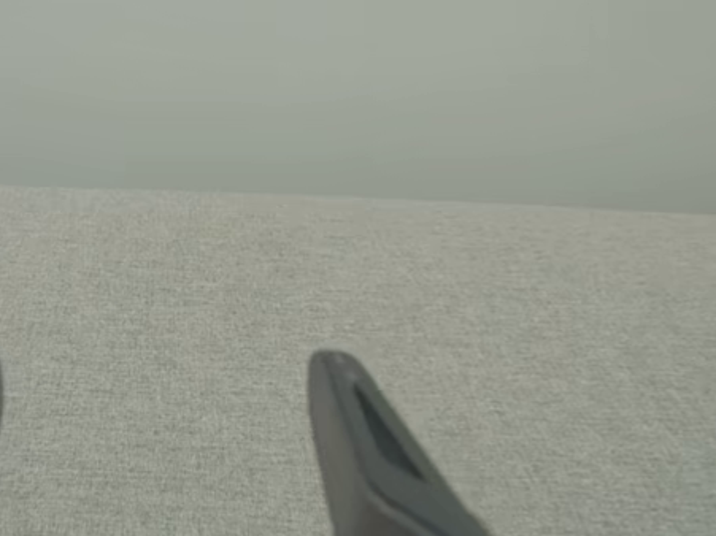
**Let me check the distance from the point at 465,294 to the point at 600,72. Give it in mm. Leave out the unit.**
374

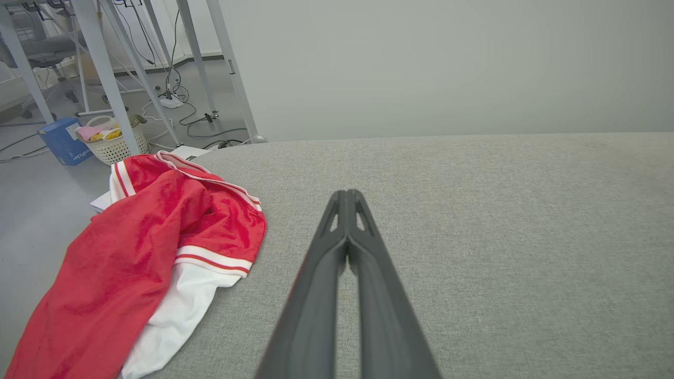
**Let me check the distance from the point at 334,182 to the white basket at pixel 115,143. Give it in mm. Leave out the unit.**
1267

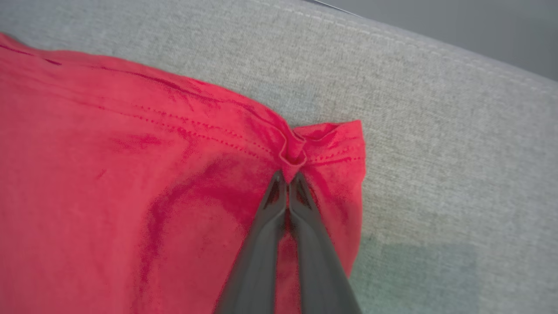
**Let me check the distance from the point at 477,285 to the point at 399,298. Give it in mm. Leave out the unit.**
35

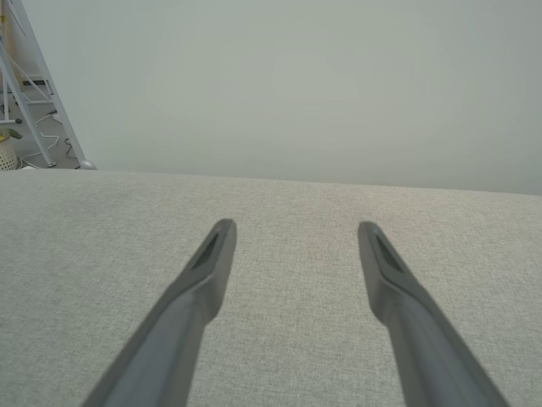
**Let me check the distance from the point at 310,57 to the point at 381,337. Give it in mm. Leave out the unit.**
476

